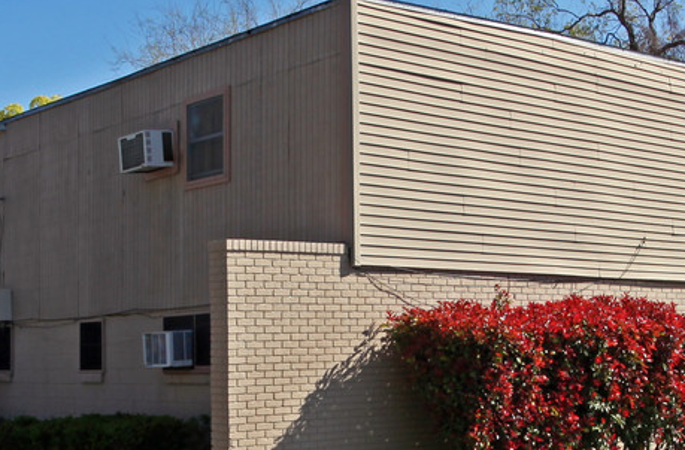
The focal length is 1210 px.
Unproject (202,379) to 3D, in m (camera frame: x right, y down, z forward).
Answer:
(-1.57, 1.74, 13.75)

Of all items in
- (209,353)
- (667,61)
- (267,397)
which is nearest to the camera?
(267,397)

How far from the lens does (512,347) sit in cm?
1161

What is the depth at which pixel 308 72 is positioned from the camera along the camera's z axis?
12780 mm

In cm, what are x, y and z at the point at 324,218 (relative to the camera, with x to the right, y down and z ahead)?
(-18, -7, 1247)

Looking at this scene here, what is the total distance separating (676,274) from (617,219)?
54.0 inches

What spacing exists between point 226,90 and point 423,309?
355 cm

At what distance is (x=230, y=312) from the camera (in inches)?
442

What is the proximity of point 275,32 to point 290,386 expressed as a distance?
4.05 metres

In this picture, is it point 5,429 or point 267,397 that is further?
point 5,429

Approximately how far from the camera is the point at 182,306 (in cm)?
1441

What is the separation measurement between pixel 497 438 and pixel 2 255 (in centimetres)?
960

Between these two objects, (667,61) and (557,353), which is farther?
(667,61)

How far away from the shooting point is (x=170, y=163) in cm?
1475

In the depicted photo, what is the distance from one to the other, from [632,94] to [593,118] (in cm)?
92

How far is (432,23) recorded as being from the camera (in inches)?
514

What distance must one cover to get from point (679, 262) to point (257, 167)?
19.3ft

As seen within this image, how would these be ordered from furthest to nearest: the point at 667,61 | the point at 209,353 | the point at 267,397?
the point at 667,61 > the point at 209,353 > the point at 267,397

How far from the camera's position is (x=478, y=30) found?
1355 centimetres

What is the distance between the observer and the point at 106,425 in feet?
43.6

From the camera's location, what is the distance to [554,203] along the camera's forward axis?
14.1 m

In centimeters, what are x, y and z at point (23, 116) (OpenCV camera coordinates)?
(-462, -157, 1800)

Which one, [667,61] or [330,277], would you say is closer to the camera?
[330,277]
